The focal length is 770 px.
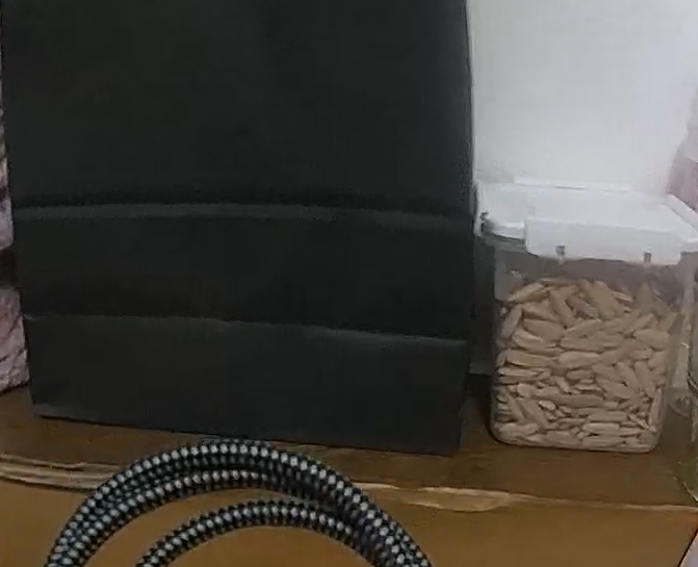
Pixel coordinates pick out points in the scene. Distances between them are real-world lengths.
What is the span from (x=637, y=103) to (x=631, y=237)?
0.134 m

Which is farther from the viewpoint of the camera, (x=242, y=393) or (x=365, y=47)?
(x=242, y=393)

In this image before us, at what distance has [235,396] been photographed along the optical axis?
41.2cm

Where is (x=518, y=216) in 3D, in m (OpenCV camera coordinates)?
(0.082, -0.034, 0.370)

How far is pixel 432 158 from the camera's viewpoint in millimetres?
357

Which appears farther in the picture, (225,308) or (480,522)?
(225,308)

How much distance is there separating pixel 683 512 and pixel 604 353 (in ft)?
0.515

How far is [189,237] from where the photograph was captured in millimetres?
397

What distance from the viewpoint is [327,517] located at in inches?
5.52

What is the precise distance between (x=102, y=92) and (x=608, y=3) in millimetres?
293

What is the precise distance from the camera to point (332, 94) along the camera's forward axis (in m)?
0.361

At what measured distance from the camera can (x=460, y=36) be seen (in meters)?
0.337

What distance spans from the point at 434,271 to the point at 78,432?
222 millimetres

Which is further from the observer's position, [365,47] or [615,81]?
[615,81]

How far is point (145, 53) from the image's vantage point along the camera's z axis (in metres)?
0.376

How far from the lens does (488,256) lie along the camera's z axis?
38.7 centimetres

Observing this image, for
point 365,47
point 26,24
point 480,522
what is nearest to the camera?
point 480,522

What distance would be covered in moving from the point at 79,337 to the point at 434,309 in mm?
199

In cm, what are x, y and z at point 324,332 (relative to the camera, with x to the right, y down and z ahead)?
(-1.3, 2.5, 39.5)

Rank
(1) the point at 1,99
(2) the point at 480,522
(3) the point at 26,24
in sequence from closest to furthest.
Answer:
1. (2) the point at 480,522
2. (3) the point at 26,24
3. (1) the point at 1,99

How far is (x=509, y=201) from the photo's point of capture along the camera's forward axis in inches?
15.79

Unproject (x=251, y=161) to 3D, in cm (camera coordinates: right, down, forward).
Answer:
(-4.7, -6.1, 38.1)

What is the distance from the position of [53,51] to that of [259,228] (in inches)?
5.83
